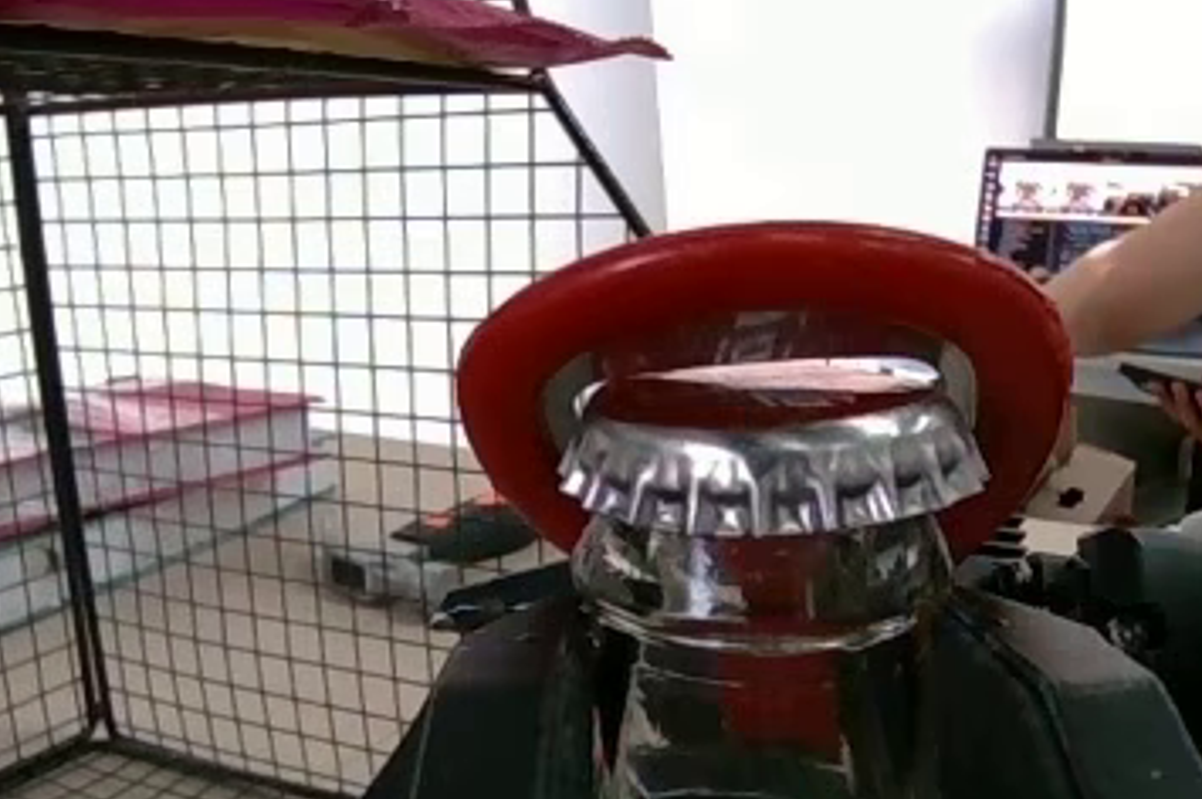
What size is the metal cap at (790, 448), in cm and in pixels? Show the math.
Physical size ≈ 2.7 cm
Endpoints: (562, 460), (975, 439)
Apparent size = sqrt((975 - 562)^2 + (460 - 439)^2) = 414 px
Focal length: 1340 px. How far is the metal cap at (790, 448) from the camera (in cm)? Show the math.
Depth = focal length * physical size / apparent size = 1340 * 2.7 / 414 = 8.7 cm
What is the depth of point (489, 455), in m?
0.10
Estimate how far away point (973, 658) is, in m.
0.08
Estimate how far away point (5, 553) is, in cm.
52.1
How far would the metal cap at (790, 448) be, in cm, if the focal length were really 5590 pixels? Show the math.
Depth = focal length * physical size / apparent size = 5590 * 2.7 / 414 = 36.5 cm
